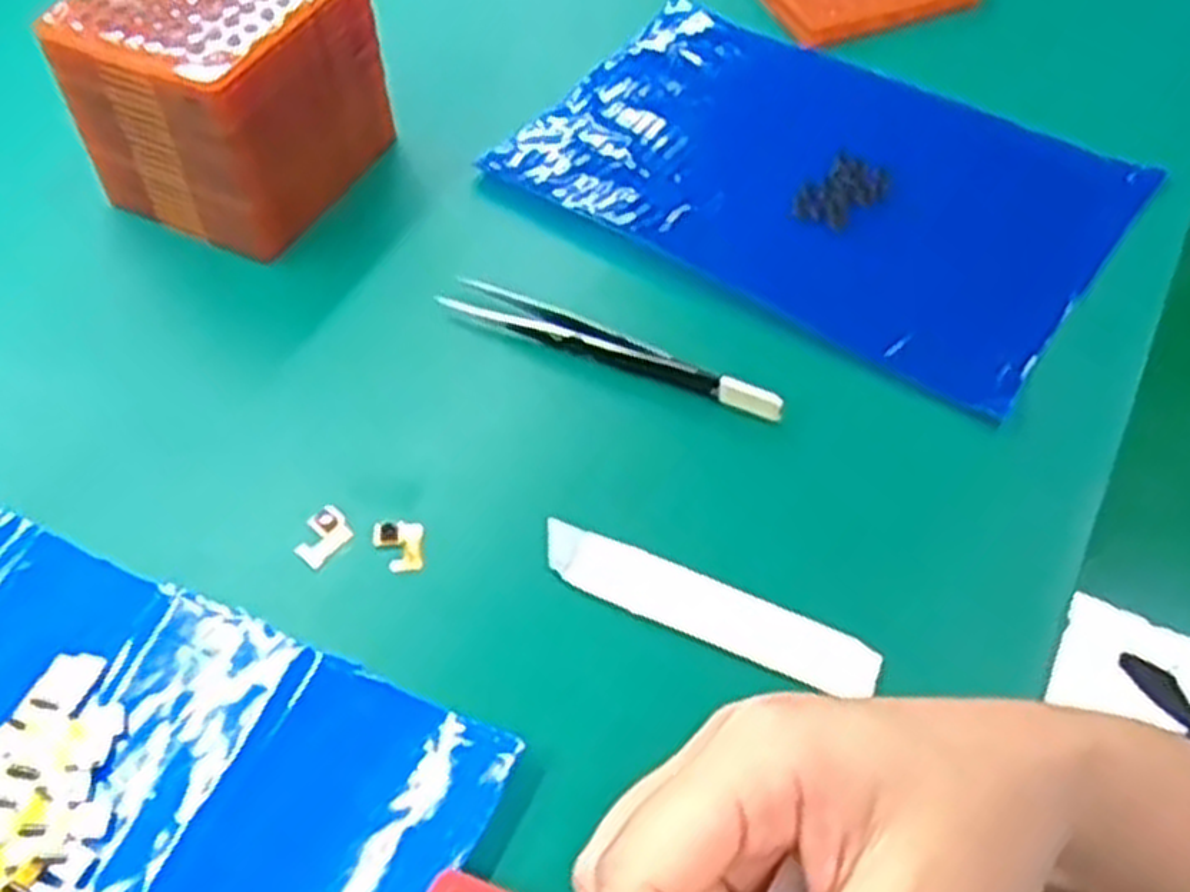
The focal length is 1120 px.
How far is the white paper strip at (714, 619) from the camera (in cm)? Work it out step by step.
Edge pixels: (547, 546), (878, 680)
Physical span across the line of sight ≈ 10.4 cm
Span in the image = sqrt((878 - 547)^2 + (680 - 546)^2) = 357 px
Depth = focal length * physical span / span in the image = 1120 * 10.4 / 357 = 32.6 cm
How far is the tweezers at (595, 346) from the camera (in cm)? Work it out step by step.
Edge pixels: (439, 297), (781, 417)
Physical span across the line of sight ≈ 12.4 cm
Span in the image = sqrt((781 - 439)^2 + (417 - 297)^2) = 362 px
Depth = focal length * physical span / span in the image = 1120 * 12.4 / 362 = 38.4 cm
